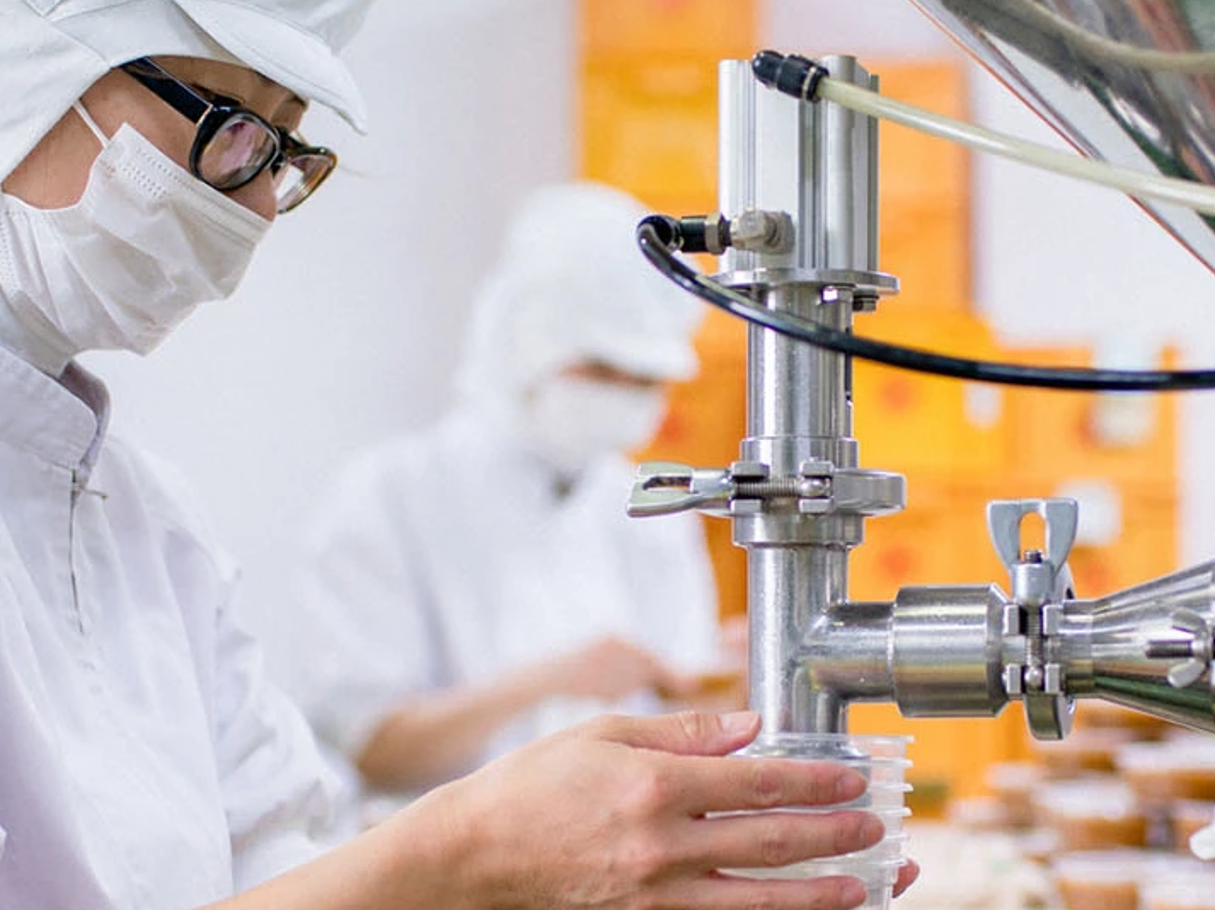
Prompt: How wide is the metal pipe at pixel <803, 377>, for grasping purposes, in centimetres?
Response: About 4.9 cm.

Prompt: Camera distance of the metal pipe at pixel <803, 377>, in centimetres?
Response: About 135.0 cm.

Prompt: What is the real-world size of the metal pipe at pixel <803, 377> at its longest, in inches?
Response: About 13.2 in.

